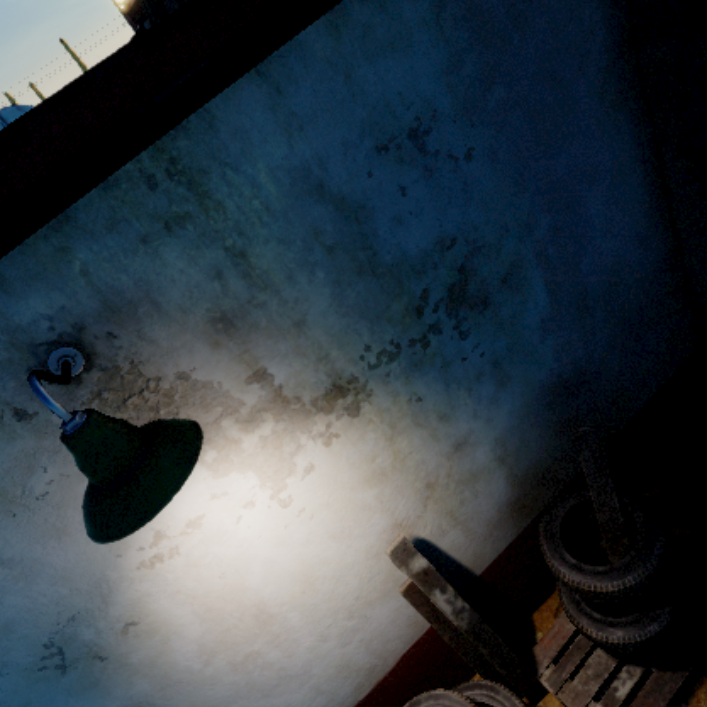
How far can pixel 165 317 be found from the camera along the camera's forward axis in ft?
6.99

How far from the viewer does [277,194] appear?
85.5 inches

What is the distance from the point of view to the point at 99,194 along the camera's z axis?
190 cm

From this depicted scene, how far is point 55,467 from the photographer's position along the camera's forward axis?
2.12 metres

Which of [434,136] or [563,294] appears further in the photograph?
[563,294]

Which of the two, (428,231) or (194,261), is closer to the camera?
(194,261)

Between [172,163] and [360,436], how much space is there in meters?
1.51

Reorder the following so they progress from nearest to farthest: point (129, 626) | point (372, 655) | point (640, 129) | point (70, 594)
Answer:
point (70, 594) → point (129, 626) → point (640, 129) → point (372, 655)

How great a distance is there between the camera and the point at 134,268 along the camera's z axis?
6.65 ft

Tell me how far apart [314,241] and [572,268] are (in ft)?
5.24

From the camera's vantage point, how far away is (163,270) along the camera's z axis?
2.07m

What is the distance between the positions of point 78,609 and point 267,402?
1.18m

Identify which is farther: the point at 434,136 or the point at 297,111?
the point at 434,136

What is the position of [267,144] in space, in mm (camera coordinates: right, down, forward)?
(-326, -796, 2096)

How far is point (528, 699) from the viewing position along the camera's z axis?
356 cm

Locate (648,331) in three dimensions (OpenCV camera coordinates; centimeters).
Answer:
(198, -15, 357)

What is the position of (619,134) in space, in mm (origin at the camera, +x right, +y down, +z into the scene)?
(1441, -1180, 2894)

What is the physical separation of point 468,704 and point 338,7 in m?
3.43

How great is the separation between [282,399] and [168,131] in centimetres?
117

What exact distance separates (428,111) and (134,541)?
2.25 m

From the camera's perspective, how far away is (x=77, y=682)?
2.46m

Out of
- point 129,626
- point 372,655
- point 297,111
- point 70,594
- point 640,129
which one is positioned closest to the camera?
point 297,111

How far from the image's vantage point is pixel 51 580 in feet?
7.41
